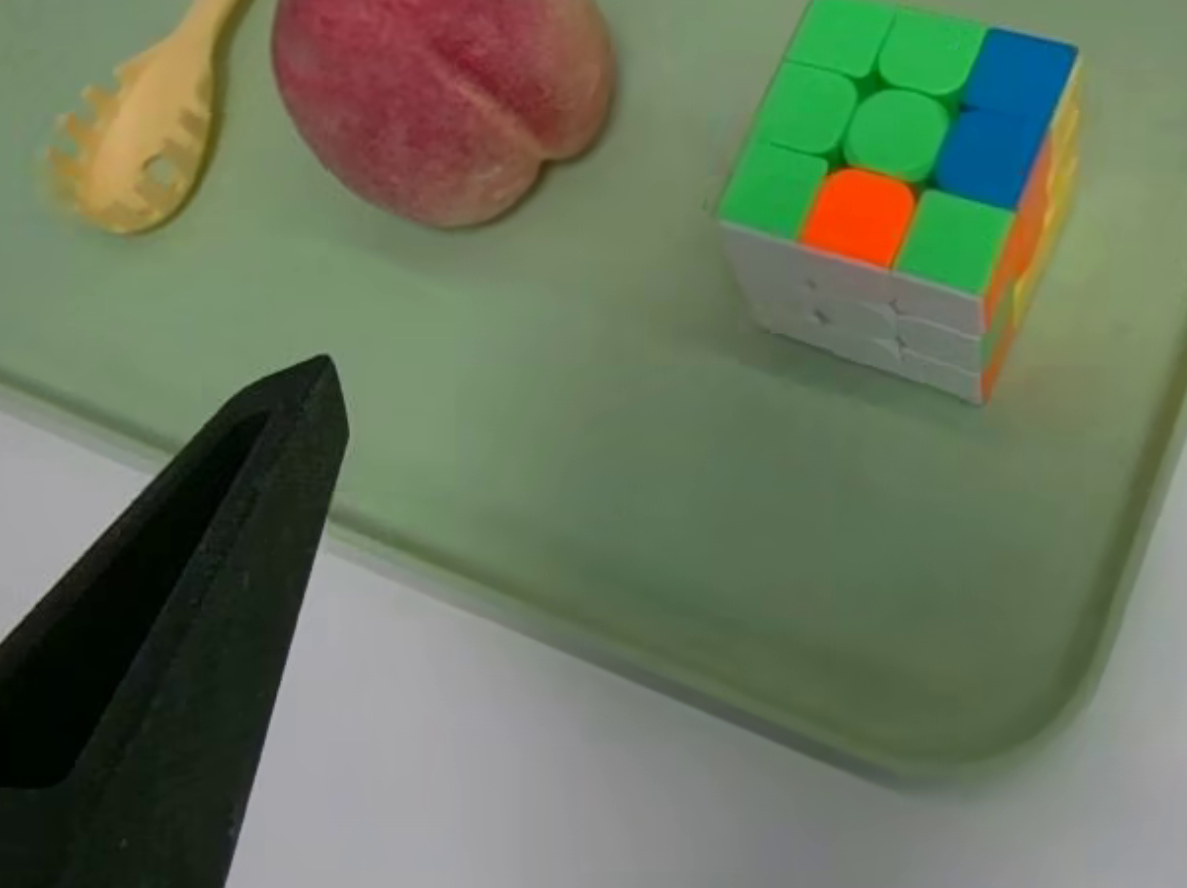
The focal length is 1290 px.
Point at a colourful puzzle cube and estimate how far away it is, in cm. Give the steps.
Pixel: (905, 174)
Endpoints: (839, 353), (962, 20)
Span in the image = sqrt((962 - 839)^2 + (353 - 20)^2) = 355 px
True span: about 7.2 cm
Depth = focal length * true span / span in the image = 1290 * 7.2 / 355 = 26.2 cm
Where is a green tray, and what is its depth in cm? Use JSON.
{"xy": [834, 545], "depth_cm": 27.9}
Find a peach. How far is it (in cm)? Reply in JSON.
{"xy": [439, 46], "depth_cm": 26.1}
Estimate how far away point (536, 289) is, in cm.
31.3
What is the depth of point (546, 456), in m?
0.30
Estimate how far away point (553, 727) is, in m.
0.28
